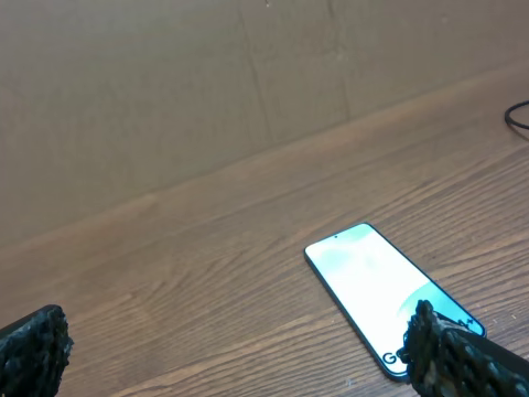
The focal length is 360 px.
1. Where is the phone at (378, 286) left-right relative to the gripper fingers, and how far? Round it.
Right by 11 cm.
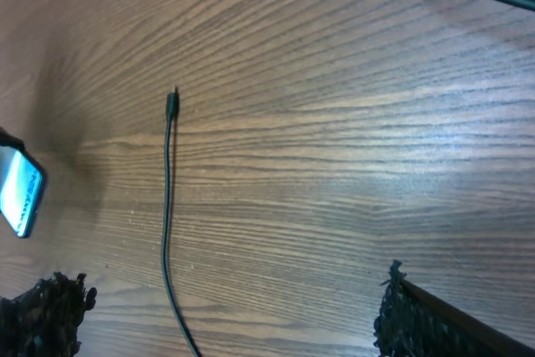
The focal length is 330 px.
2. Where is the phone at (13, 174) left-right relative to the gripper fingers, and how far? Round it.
Left by 24 cm.
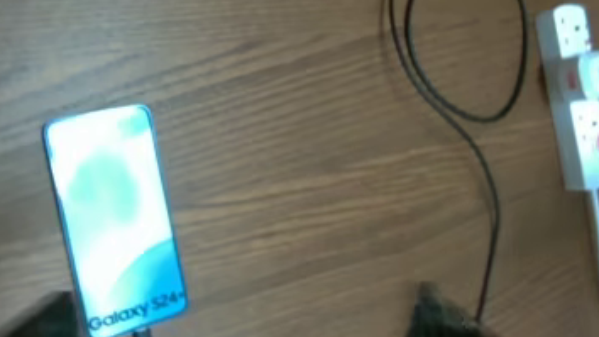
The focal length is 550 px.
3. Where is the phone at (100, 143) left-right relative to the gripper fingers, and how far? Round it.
Left by 11 cm.
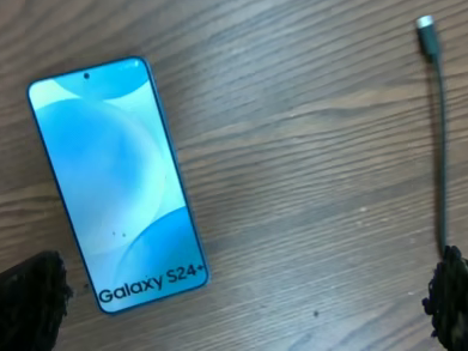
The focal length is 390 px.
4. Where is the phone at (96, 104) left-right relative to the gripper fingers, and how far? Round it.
Left by 10 cm.
